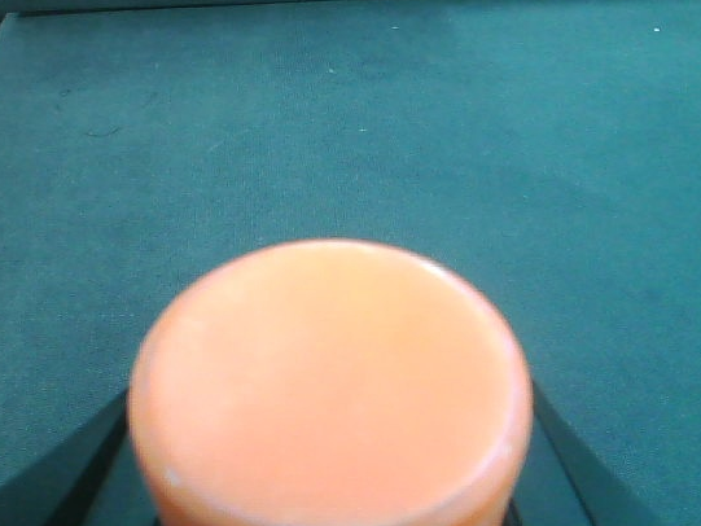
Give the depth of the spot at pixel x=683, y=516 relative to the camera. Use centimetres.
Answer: roughly 38.3 centimetres
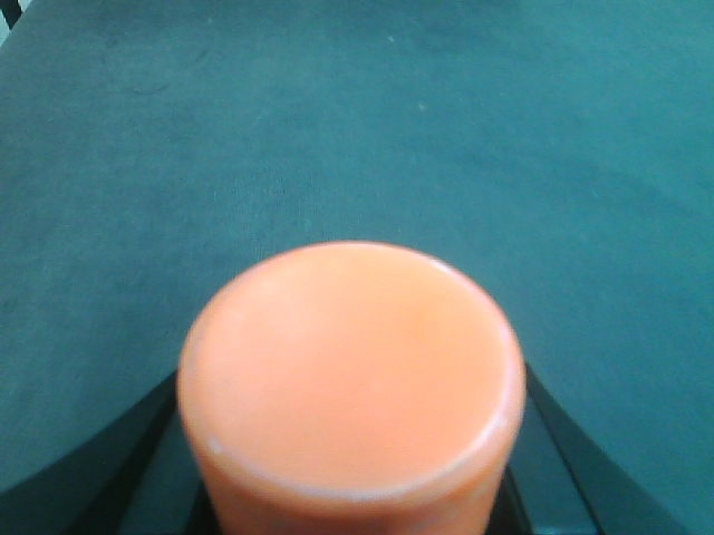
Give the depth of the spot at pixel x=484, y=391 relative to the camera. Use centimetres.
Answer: roughly 7.2 centimetres
